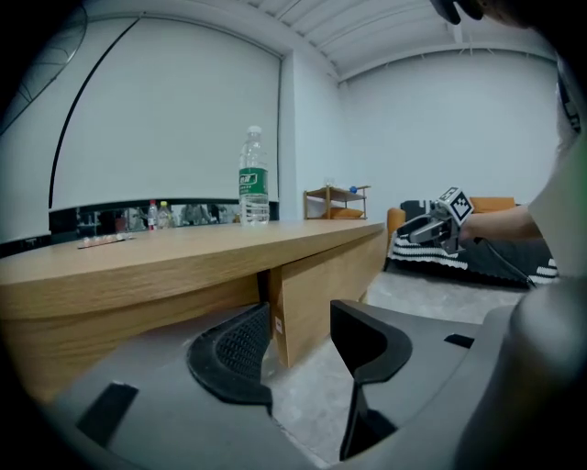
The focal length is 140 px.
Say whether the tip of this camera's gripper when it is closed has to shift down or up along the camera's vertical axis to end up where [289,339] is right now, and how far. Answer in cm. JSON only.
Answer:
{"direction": "down", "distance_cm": 4.3}

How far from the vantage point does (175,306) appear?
0.212ft

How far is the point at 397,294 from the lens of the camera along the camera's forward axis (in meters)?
0.715

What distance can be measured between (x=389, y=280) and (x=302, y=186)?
101.6 centimetres

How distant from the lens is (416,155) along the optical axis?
117.0 cm

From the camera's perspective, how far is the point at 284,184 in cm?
119.1

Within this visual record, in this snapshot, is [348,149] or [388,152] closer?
[388,152]

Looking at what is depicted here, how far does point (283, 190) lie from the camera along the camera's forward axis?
121.0 cm

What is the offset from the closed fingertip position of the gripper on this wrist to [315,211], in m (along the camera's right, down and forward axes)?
(0.161, -0.277, 1.204)

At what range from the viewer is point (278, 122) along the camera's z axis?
1151mm

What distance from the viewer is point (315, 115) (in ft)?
3.941

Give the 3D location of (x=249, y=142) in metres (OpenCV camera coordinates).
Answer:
(-0.106, -0.203, 0.264)

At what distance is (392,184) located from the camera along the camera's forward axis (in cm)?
142.9

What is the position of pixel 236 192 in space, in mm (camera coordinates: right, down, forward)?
(-466, -320, 968)

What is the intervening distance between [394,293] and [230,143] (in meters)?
1.547

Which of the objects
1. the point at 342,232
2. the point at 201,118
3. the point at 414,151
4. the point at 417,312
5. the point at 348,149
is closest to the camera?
the point at 342,232

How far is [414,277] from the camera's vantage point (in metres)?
0.887

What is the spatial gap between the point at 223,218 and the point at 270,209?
446 mm

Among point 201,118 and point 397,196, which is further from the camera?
point 397,196

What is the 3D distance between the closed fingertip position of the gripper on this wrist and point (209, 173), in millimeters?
1054

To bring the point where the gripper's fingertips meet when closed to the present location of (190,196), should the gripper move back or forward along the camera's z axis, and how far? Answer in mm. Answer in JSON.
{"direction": "forward", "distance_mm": 641}

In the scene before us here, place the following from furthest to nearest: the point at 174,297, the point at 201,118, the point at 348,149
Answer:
the point at 348,149
the point at 201,118
the point at 174,297

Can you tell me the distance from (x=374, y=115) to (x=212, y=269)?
234.1 cm

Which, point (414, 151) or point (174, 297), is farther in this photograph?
point (414, 151)

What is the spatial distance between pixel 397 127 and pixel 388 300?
1.926 metres

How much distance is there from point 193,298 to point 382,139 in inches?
84.46

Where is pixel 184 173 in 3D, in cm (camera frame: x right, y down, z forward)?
(-73.0, -39.9, 70.5)
